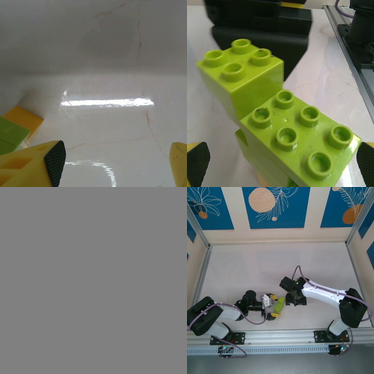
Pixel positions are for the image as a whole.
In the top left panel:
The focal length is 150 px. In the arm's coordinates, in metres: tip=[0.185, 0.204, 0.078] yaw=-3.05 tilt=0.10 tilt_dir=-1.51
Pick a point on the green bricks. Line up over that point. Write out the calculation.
Green bricks: at (6, 134)
Going straight down, the gripper lands at: (116, 103)
Gap right in the image: about -0.089 m
Gap up in the image: about -0.011 m
Image right, in the arm's axes = (cos(yaw), sin(yaw)) = (cos(-3.05), sin(-3.05)) = (-0.996, -0.091)
Image up, in the arm's axes = (-sin(yaw), cos(yaw)) = (0.091, -0.996)
Move = gap right * image right + gap up * image up = -0.089 * (-0.996, -0.091) + (-0.011) * (0.091, -0.996) = (0.088, 0.019) m
Goal = tip + move = (0.185, 0.204) + (0.088, 0.019) = (0.273, 0.223) m
Length of the move = sqrt(0.088^2 + 0.019^2) = 0.090 m
Lined up before moving (within 0.02 m)? 0.090 >= 0.02, so no
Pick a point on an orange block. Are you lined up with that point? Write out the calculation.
Orange block: at (24, 119)
Going straight down, the gripper lands at: (116, 103)
Gap right in the image: about -0.093 m
Gap up in the image: about -0.015 m
Image right, in the arm's axes = (cos(yaw), sin(yaw)) = (cos(-3.05), sin(-3.05)) = (-0.996, -0.091)
Image up, in the arm's axes = (-sin(yaw), cos(yaw)) = (0.091, -0.996)
Move = gap right * image right + gap up * image up = -0.093 * (-0.996, -0.091) + (-0.015) * (0.091, -0.996) = (0.091, 0.023) m
Goal = tip + move = (0.185, 0.204) + (0.091, 0.023) = (0.276, 0.227) m
Length of the move = sqrt(0.091^2 + 0.023^2) = 0.094 m
Lined up (within 0.02 m)? 0.094 >= 0.02, so no
